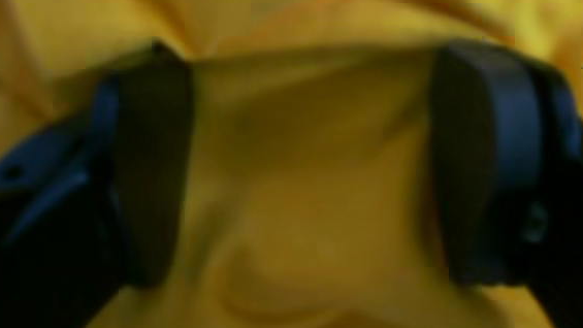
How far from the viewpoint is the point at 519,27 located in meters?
0.102

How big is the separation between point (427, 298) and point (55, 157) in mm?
72

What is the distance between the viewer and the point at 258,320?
0.391ft

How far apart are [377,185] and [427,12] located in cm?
3.5

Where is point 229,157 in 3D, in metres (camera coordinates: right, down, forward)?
(-0.012, -0.002, 0.117)

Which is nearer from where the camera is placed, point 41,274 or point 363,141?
point 41,274

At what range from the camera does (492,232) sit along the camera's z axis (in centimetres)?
8.8

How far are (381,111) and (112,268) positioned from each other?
56mm

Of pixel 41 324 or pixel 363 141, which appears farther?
pixel 363 141

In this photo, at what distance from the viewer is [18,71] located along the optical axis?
0.113 meters

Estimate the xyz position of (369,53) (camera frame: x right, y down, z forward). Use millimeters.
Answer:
(15, -22, 107)

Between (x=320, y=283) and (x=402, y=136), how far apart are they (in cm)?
3.3

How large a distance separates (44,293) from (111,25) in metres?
0.049

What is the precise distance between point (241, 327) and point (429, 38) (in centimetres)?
6.9

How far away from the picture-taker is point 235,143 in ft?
0.381

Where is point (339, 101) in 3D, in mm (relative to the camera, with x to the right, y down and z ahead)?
(10, -13, 111)

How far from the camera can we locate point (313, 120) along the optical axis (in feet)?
0.371

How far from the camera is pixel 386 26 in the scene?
10.5 cm

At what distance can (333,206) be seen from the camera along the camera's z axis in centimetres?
11.5

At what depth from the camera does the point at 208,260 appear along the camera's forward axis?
11.6 cm
